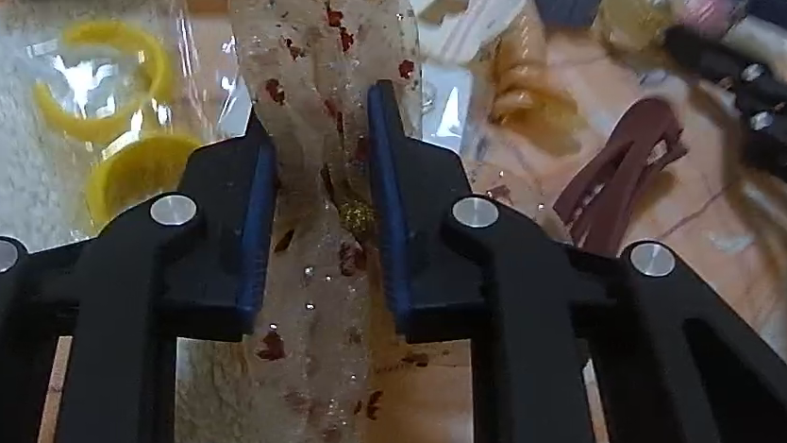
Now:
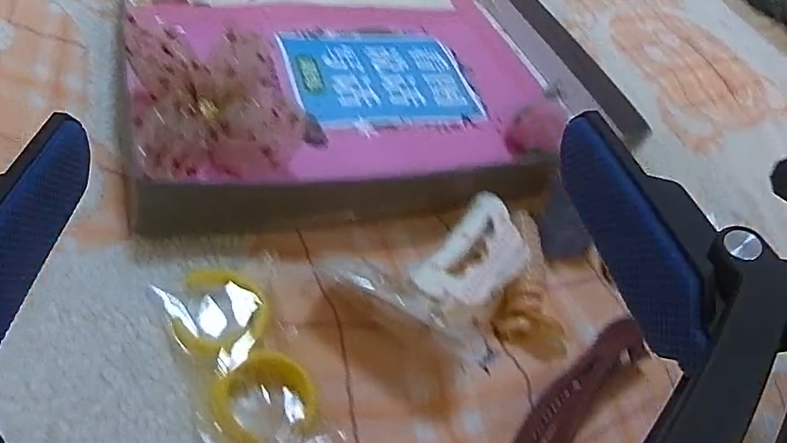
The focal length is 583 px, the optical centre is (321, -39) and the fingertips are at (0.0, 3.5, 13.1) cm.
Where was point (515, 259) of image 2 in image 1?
[508, 8]
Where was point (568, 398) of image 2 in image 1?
[590, 204]
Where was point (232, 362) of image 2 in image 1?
[114, 147]
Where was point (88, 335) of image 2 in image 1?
out of view
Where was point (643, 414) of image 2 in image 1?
[686, 231]
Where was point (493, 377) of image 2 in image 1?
[490, 173]
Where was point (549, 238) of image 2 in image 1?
[545, 1]
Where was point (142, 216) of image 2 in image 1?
out of view
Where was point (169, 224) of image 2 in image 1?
out of view
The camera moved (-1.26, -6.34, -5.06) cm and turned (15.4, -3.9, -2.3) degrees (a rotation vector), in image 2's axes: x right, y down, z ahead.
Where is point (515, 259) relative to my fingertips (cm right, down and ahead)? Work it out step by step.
Match in image 1: (508, 8)
Lens distortion: too large to triangulate
Estimated depth ~ 22.1 cm
Right of the camera ~ 8.5 cm
Down from the camera ~ 13.0 cm
Offset = (right, down, depth) - fingertips = (8.5, 13.0, 22.1) - (0.0, 3.5, 13.1) = (8.5, 9.5, 9.0) cm
Would closing now pinch that exact spot? no
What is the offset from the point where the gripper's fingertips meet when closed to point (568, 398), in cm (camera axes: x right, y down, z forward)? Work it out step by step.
Match in image 1: (590, 204)
Lens distortion: too large to triangulate
Estimated depth ~ 17.6 cm
Right of the camera ~ 10.3 cm
Down from the camera ~ 18.3 cm
Offset = (right, down, depth) - fingertips = (10.3, 18.3, 17.6) - (0.0, 3.5, 13.1) = (10.3, 14.8, 4.5) cm
Would closing now pinch that exact spot? no
